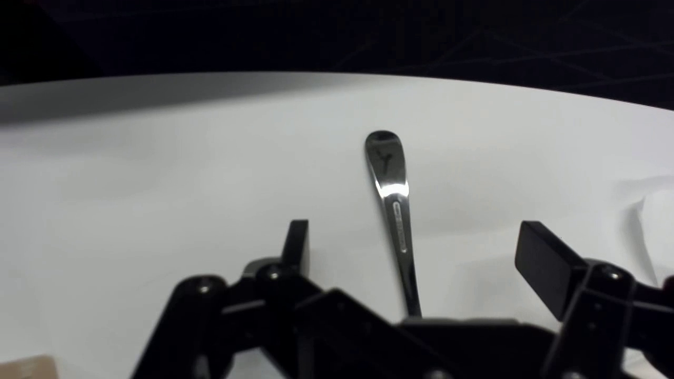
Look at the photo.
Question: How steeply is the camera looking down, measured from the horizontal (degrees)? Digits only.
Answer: 75

